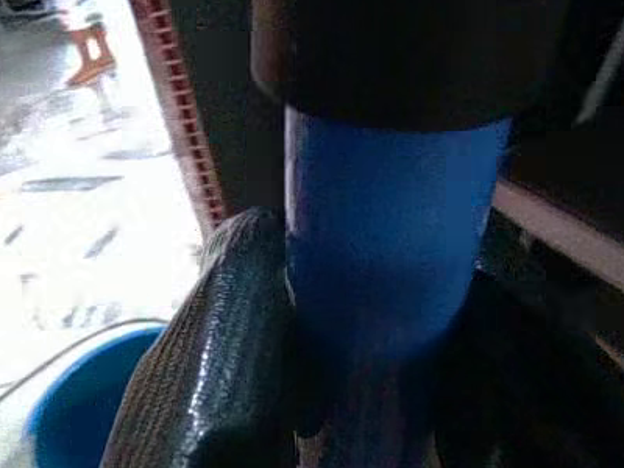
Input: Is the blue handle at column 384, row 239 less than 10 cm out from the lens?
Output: Yep
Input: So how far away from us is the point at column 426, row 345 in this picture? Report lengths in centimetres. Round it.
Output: The camera is 7 cm from the point at column 426, row 345.
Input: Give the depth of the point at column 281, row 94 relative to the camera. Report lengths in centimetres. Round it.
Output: That's 6 cm.
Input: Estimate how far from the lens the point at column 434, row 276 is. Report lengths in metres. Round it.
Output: It's 0.06 m away.
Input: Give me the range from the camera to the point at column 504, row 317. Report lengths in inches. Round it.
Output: That's 3 in.
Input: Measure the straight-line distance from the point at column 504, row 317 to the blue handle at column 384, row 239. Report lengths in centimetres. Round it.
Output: ~2 cm
